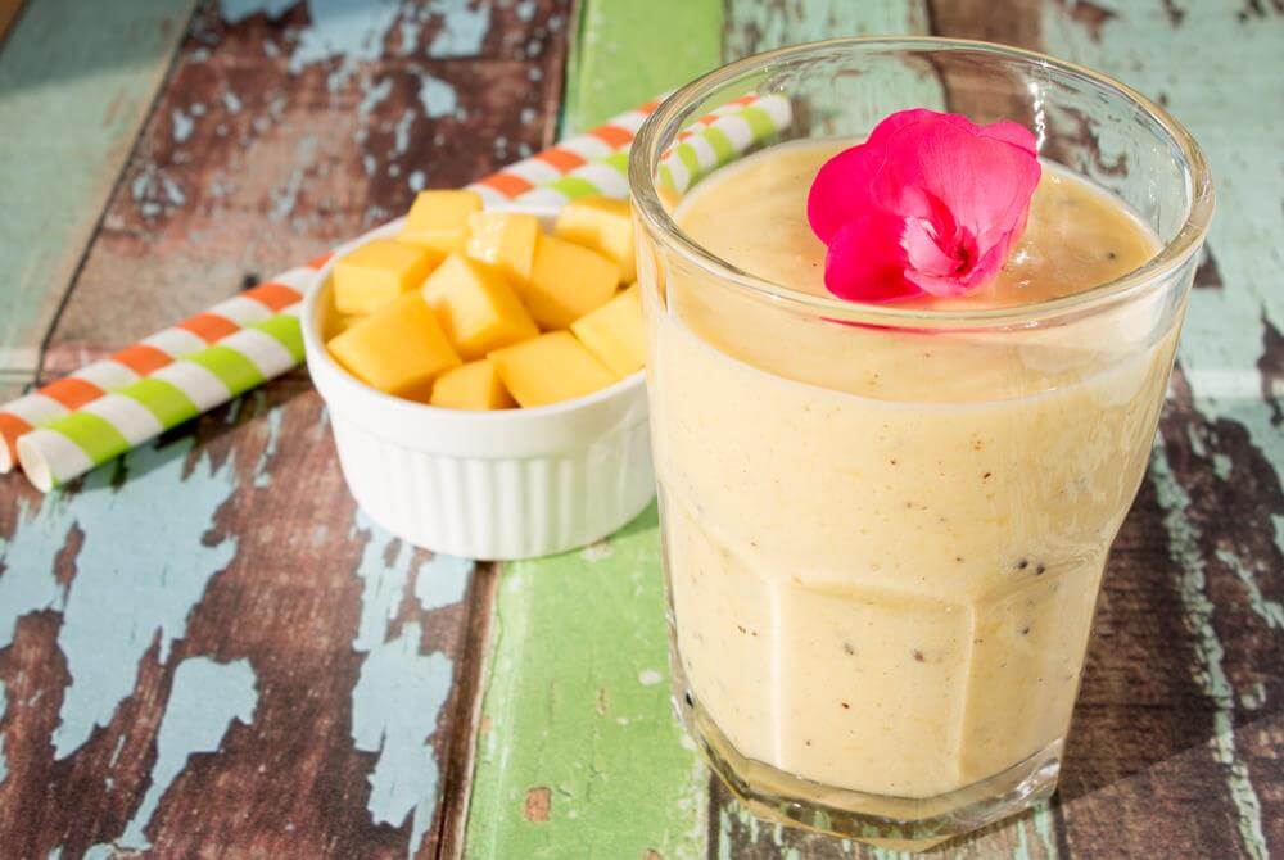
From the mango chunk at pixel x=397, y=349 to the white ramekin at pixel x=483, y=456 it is 2.6 cm.
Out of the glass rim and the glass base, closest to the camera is the glass rim.
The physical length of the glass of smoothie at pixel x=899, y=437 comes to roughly 12.1 cm.
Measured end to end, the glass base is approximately 5.6 cm.
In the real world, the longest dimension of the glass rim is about 8.4 cm.
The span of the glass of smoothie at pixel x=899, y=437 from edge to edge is 7.5 cm.
